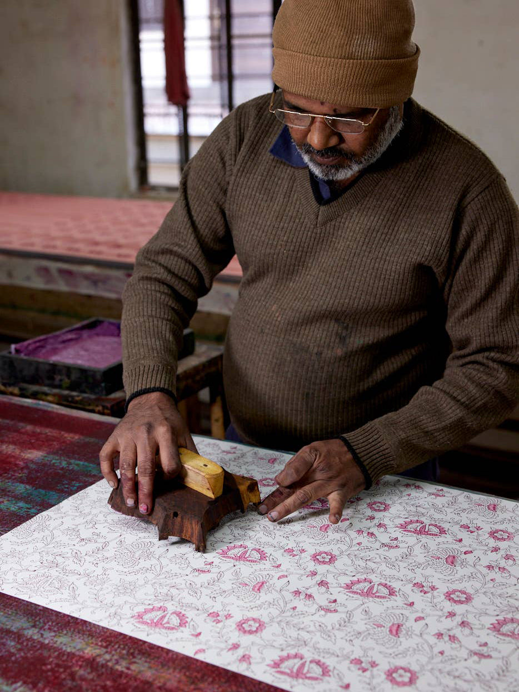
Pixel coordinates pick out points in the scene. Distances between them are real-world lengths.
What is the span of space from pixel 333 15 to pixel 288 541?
89 cm

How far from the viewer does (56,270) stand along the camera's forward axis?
11.8 ft

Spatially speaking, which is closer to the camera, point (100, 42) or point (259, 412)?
point (259, 412)

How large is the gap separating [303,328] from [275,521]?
0.44 metres

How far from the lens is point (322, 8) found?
1262mm

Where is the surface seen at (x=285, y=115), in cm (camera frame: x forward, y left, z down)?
(137, -5, -44)

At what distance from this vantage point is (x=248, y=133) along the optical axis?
1.56 meters

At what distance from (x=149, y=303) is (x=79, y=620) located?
2.43 feet

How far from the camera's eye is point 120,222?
484 cm

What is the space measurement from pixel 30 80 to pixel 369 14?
20.9 feet

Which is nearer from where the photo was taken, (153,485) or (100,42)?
(153,485)

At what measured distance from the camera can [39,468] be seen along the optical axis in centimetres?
138

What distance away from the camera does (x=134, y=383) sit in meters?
1.40

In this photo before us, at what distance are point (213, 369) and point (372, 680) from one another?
57.0 inches

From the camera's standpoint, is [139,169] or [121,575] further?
[139,169]

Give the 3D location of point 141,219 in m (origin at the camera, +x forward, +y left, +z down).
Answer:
(4.93, 0.80, -0.86)

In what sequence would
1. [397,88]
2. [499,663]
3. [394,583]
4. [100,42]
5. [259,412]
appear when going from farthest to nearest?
1. [100,42]
2. [259,412]
3. [397,88]
4. [394,583]
5. [499,663]

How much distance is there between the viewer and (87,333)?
7.40 ft

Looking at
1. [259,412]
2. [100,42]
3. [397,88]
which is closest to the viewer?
[397,88]

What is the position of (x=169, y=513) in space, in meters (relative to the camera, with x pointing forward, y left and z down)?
(1.13, 0.14, 0.26)

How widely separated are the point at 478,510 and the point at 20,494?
80cm

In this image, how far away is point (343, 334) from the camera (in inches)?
57.7

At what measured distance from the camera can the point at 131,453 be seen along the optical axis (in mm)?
1219
